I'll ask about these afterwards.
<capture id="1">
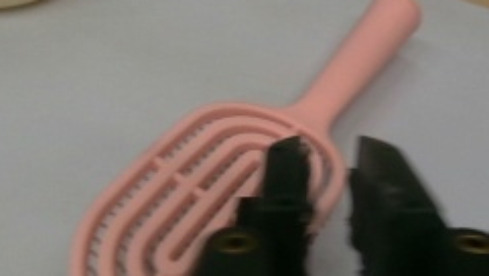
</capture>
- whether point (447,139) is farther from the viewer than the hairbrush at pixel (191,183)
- yes
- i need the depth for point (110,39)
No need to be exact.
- about 10 inches
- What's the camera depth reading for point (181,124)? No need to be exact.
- about 7 inches
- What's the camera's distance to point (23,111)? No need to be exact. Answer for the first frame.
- about 9 inches
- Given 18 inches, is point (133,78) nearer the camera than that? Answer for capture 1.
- yes
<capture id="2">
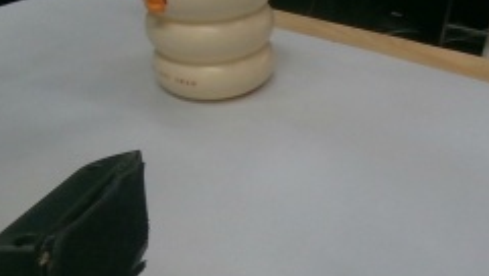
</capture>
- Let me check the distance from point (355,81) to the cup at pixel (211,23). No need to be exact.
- about 5 inches
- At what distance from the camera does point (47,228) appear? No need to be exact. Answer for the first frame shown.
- about 8 inches
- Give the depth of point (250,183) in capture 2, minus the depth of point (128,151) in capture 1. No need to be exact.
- 2 inches
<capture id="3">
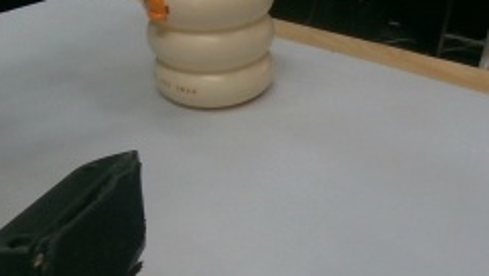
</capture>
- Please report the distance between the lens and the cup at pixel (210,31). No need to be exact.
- about 13 inches
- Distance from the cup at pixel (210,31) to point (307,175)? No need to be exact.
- about 5 inches
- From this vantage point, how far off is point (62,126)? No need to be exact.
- about 14 inches
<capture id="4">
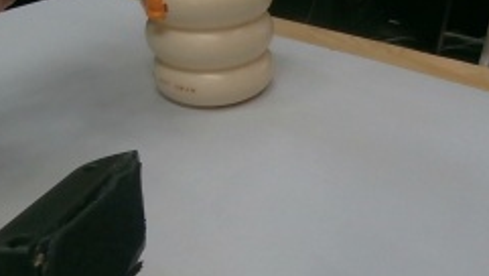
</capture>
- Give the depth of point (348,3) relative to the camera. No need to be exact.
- about 70 inches
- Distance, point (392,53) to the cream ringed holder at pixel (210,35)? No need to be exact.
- about 10 inches
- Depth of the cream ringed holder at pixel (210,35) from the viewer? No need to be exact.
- about 13 inches
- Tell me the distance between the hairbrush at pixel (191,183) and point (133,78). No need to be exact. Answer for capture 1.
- about 4 inches
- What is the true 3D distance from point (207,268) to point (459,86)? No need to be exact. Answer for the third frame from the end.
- about 11 inches
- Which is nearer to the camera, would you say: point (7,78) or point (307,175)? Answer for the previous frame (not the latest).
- point (307,175)
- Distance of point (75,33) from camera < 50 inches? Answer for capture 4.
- yes
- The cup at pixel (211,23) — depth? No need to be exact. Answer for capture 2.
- about 13 inches
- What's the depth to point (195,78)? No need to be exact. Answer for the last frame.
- about 13 inches
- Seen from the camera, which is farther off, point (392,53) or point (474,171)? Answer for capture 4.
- point (392,53)
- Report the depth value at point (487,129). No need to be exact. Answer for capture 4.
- about 13 inches
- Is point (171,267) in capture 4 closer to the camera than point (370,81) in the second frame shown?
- yes
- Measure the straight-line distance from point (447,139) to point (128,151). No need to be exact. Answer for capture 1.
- about 6 inches
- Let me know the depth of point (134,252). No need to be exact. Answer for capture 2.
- about 3 inches
